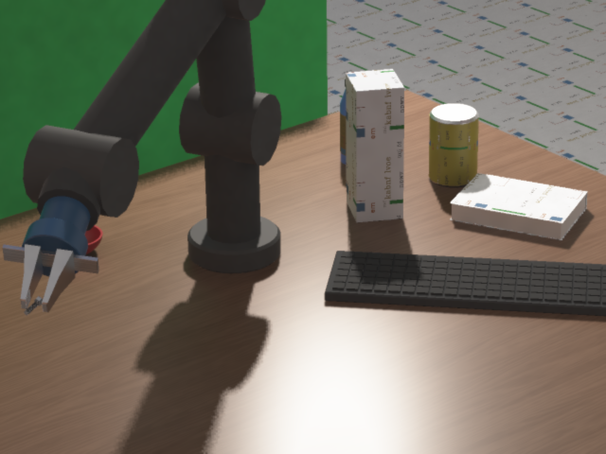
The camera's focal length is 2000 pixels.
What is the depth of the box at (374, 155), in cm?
293.3
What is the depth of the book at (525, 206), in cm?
290.3
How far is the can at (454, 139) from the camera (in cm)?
304.9
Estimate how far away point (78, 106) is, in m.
3.26
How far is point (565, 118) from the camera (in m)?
5.08
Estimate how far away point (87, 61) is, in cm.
324.2
